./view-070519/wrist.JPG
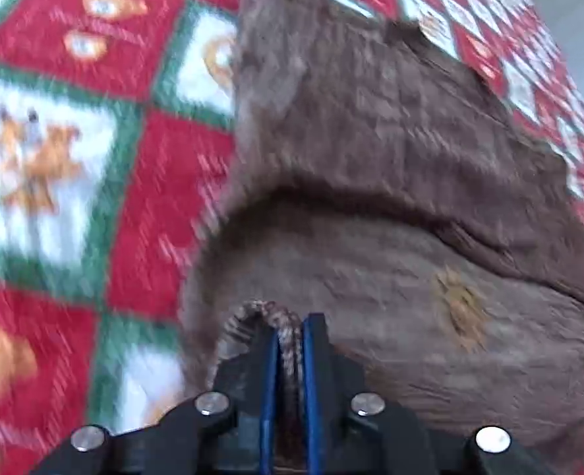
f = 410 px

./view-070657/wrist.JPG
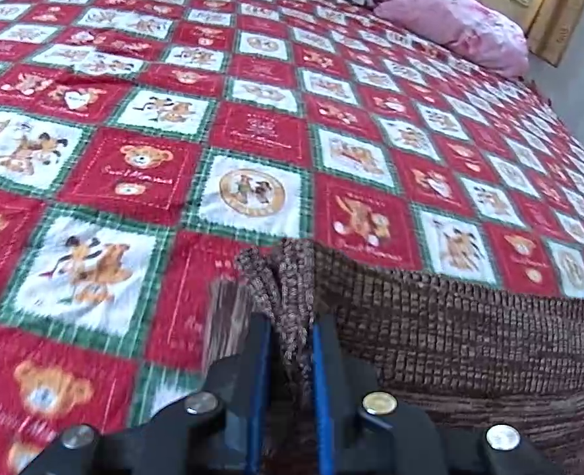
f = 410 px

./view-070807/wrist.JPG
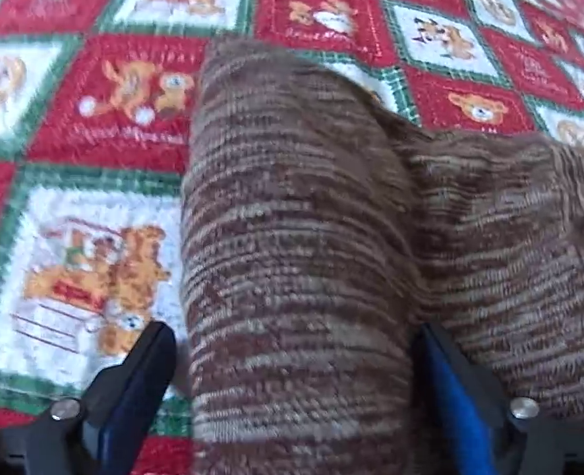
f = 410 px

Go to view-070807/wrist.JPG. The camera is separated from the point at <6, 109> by 154 mm.
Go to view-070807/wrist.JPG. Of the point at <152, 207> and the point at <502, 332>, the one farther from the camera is the point at <152, 207>.
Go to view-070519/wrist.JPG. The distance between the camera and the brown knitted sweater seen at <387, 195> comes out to 215 mm.
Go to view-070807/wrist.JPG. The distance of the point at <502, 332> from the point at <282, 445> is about 81 mm.
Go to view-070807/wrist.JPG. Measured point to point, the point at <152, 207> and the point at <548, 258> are 142 mm apart.
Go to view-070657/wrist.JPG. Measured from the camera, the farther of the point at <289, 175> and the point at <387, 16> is the point at <387, 16>.
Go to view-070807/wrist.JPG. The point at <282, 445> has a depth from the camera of 75 mm.
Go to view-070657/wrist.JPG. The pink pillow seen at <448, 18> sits 1071 mm from the camera.
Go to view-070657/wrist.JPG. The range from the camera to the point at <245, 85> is 447 mm.
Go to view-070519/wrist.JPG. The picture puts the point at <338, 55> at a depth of 240 mm.
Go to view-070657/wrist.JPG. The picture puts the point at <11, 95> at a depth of 308 mm.
